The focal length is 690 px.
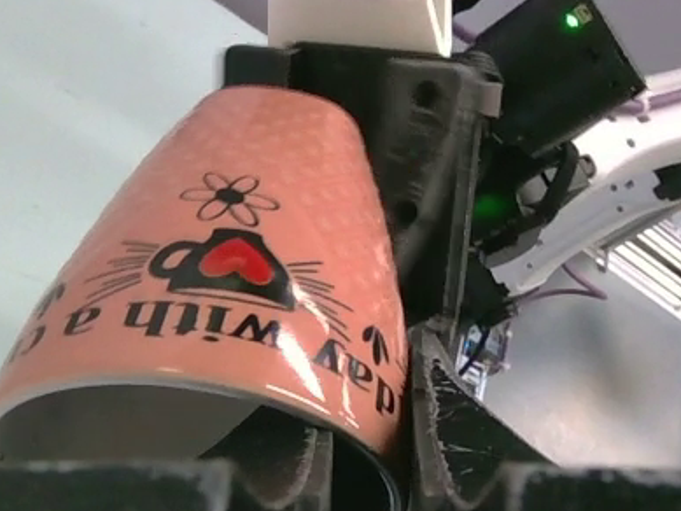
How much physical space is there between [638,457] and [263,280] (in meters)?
0.892

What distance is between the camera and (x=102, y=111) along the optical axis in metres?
0.712

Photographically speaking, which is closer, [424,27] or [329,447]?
[329,447]

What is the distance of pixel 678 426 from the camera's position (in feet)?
3.065

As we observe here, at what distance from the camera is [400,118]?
7.47 inches

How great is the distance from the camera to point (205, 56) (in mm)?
816

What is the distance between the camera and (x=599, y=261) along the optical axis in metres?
0.999

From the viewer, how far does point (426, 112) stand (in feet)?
0.615

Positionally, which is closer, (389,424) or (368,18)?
(389,424)

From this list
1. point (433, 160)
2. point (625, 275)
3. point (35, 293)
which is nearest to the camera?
point (433, 160)

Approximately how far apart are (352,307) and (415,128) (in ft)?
0.286

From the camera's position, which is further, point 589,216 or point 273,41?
point 589,216

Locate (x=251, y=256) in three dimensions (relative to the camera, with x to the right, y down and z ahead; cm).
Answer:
(-1.4, 0.0, 11.3)

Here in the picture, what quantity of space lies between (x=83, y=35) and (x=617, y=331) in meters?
0.785

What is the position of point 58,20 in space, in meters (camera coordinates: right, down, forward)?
(-0.295, -0.247, 0.737)

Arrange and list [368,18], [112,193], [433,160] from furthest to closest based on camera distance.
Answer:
[112,193] > [368,18] > [433,160]

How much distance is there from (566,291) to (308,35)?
79.9 centimetres

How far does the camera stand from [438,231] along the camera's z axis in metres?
0.199

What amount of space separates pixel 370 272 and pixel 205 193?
0.108 ft

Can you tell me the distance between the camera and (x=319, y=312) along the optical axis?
4.31 inches

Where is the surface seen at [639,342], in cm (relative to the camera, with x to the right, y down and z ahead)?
(44.0, 12.7, 97.4)

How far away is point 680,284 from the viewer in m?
1.105

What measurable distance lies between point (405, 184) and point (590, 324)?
827 mm
